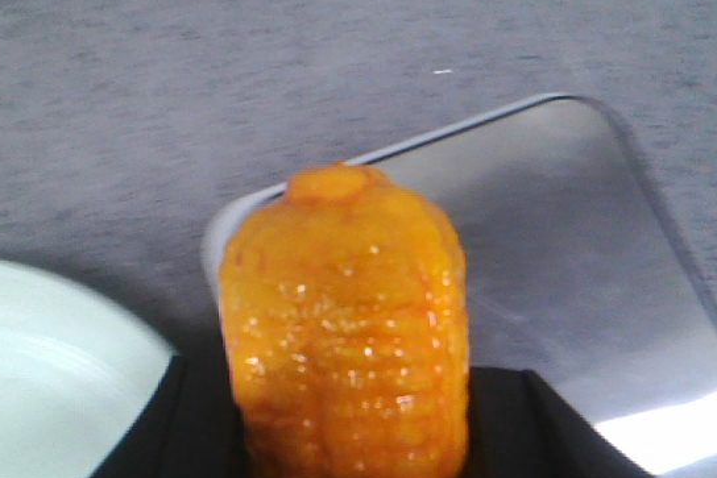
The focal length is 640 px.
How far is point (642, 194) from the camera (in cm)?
21.2
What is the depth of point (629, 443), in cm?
18.9
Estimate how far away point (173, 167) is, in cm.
23.3
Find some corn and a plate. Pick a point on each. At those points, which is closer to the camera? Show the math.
Corn: at (342, 275), depth ≈ 9.2 cm
Plate: at (49, 370), depth ≈ 20.0 cm
Compare the depths: 9.2 < 20.0
Closer: corn
